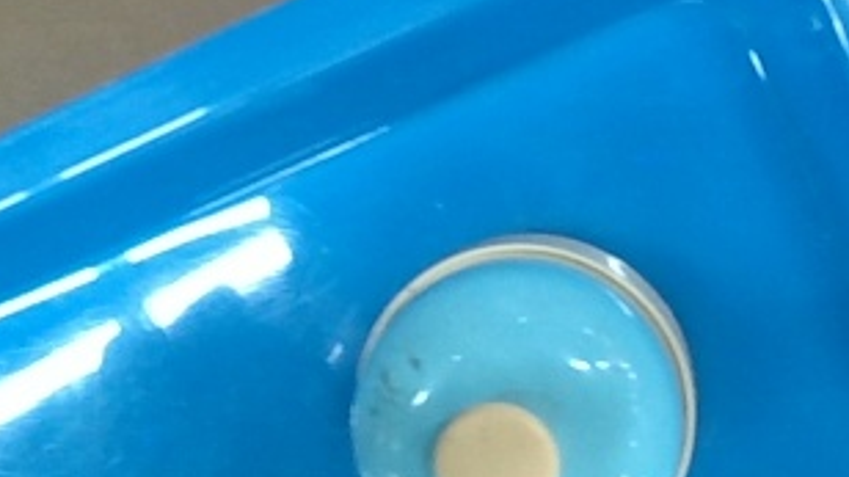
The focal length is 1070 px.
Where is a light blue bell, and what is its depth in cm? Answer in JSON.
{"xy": [525, 442], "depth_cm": 17.1}
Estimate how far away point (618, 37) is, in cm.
20.6
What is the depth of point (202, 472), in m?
0.22
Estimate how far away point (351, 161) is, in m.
0.21
